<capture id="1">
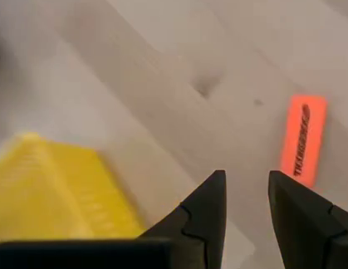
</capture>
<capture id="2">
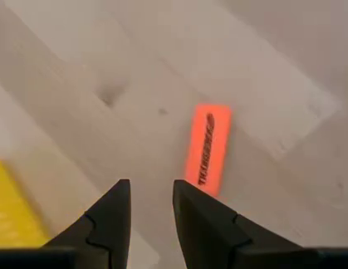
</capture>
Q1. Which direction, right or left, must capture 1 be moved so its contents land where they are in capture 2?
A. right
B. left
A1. B. left

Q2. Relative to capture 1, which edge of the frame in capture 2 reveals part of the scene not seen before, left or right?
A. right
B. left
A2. A. right

